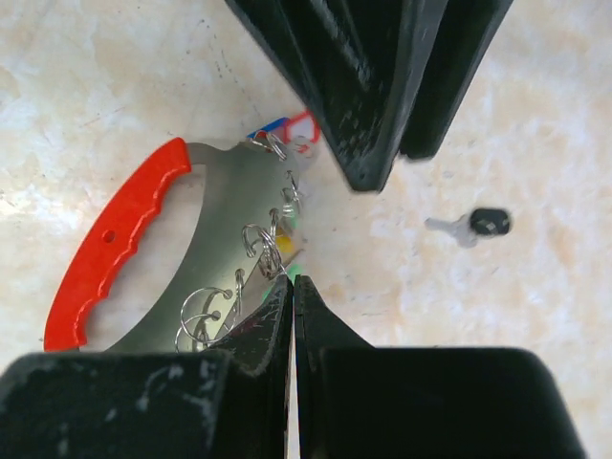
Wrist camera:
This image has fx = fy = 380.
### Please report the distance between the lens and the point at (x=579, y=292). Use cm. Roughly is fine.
36 centimetres

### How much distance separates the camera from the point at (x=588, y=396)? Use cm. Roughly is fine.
36 centimetres

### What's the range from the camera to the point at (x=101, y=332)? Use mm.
189 millimetres

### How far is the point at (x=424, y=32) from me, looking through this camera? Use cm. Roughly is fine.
8 centimetres

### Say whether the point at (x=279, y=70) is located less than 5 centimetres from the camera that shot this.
No

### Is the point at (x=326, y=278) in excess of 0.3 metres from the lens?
No

